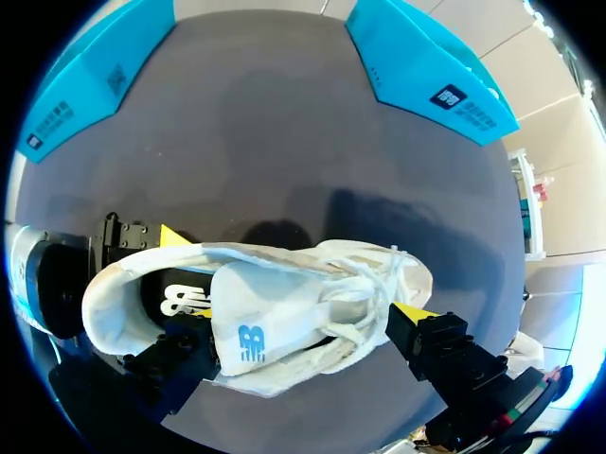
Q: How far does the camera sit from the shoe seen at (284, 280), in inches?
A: 4.0 in
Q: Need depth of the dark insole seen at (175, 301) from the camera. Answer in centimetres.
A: 12.0 cm
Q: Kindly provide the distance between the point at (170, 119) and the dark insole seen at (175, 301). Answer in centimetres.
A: 20.7 cm
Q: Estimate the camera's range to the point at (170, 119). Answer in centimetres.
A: 16.4 cm
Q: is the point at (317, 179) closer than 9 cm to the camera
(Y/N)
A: N
